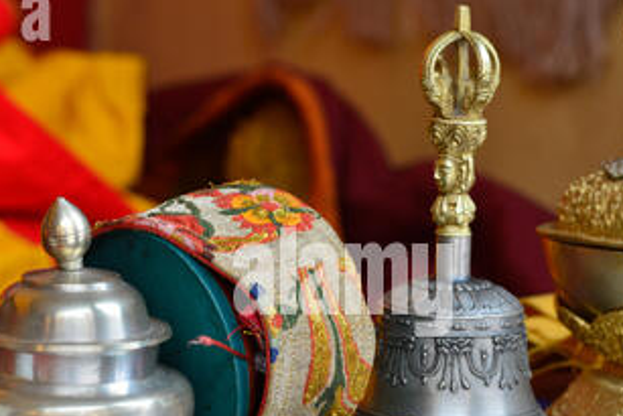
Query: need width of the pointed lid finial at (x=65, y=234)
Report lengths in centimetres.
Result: 1.7 centimetres.
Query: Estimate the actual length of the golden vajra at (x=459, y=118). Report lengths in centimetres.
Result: 9.1 centimetres.
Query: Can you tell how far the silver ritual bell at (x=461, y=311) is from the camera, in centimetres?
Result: 71.9 centimetres.
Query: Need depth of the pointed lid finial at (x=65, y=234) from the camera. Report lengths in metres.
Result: 0.641 metres.
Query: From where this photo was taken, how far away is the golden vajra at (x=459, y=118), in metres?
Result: 0.716 metres.
